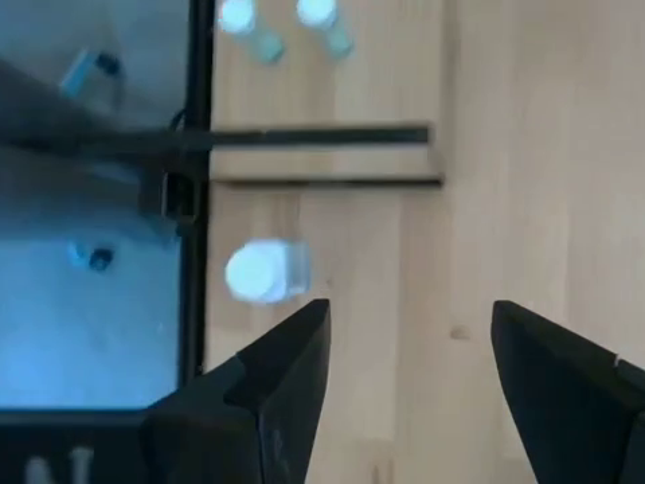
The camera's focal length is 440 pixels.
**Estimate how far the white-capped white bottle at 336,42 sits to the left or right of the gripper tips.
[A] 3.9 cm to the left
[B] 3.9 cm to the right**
A

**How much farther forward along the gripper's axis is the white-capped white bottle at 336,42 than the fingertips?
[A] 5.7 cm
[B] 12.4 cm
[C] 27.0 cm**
C

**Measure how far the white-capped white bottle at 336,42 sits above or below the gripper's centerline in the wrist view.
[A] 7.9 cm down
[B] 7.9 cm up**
B

